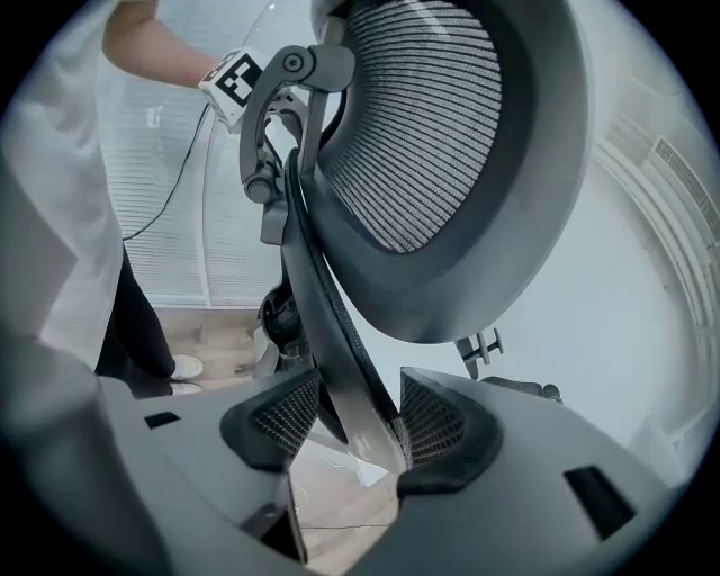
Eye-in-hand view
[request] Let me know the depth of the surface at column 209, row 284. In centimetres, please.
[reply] 69.5 centimetres
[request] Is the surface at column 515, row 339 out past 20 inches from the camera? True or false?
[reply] True
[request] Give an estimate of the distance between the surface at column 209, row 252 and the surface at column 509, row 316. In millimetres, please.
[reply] 2290 millimetres
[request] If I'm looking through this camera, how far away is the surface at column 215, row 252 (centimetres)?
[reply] 60.1 centimetres
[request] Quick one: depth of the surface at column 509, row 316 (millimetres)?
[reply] 1344 millimetres
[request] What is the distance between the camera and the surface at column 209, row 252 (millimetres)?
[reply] 586 millimetres
